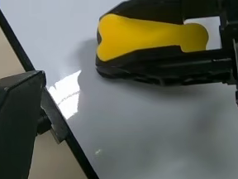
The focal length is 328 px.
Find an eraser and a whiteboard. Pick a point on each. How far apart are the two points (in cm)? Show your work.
Eraser: at (146, 37), depth ≈ 18.9 cm
Whiteboard: at (168, 145), depth ≈ 19.4 cm
Offset across the image ≈ 6.5 cm
Depth offset = 19.4 − 18.9 = 0.5 cm
Distance = √(offset across the image² + depth offset²) = √(6.5² + 0.5²) = 6.5 cm
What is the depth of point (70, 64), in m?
0.19
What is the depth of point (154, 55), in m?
0.17
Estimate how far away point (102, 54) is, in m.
0.19
